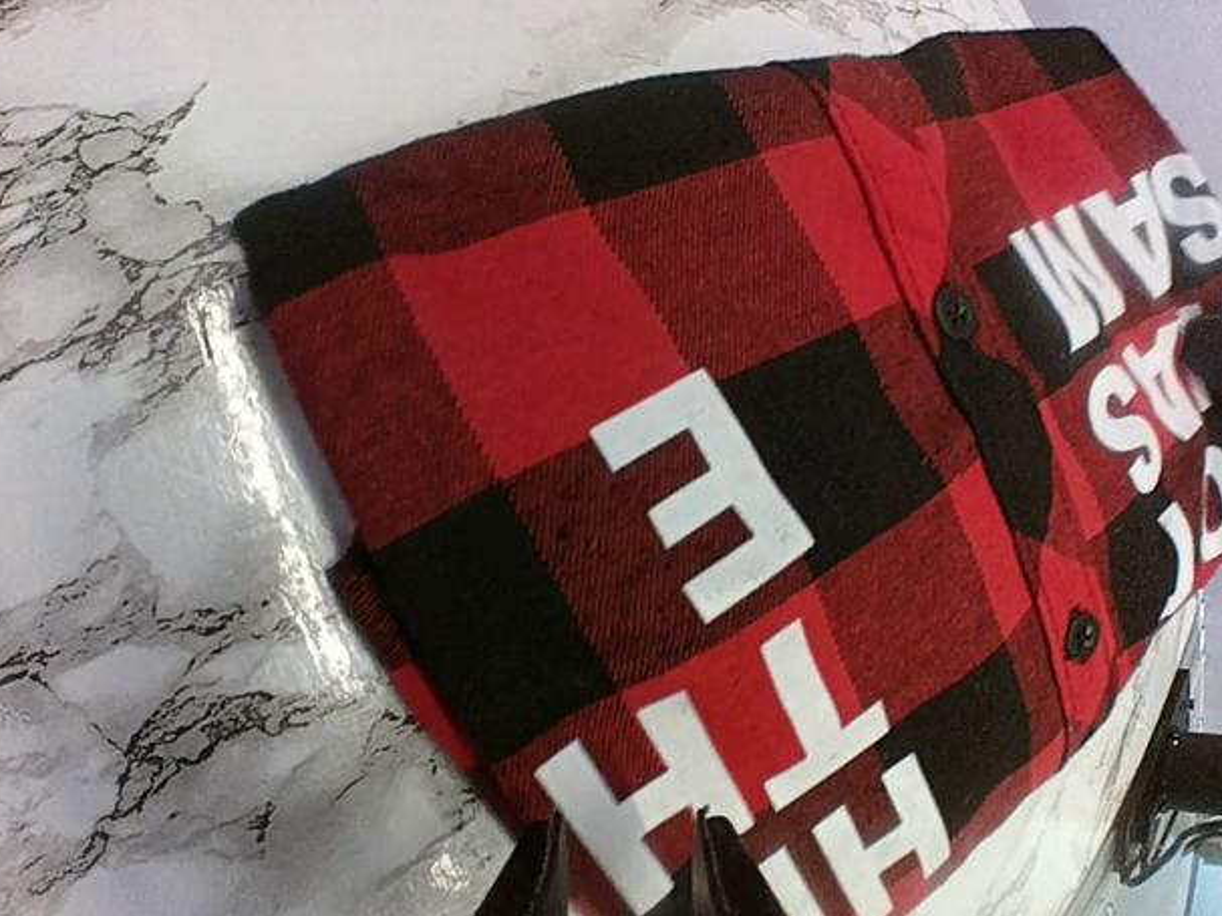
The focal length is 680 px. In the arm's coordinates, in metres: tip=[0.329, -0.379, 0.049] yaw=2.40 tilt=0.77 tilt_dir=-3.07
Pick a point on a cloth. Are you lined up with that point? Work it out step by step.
Cloth: at (788, 476)
Where the gripper would land if lowered straight down: (584, 820)
Error right in the image ≈ 0.034 m
Error up in the image ≈ 0.057 m
Image right, in the arm's axes = (cos(yaw), sin(yaw)) = (cos(2.40), sin(2.40)) = (-0.737, 0.675)
Image up, in the arm's axes = (-sin(yaw), cos(yaw)) = (-0.675, -0.737)
Move = error right · image right + error up · image up = 0.034 · (-0.737, 0.675) + 0.057 · (-0.675, -0.737) = (-0.064, -0.019) m
Goal = tip + move = (0.329, -0.379) + (-0.064, -0.019) = (0.265, -0.398) m
Length of the move = √((-0.064)² + (-0.019)²) = 0.067 m
Lined up (within 0.02 m)? 0.067 ≥ 0.02, so no
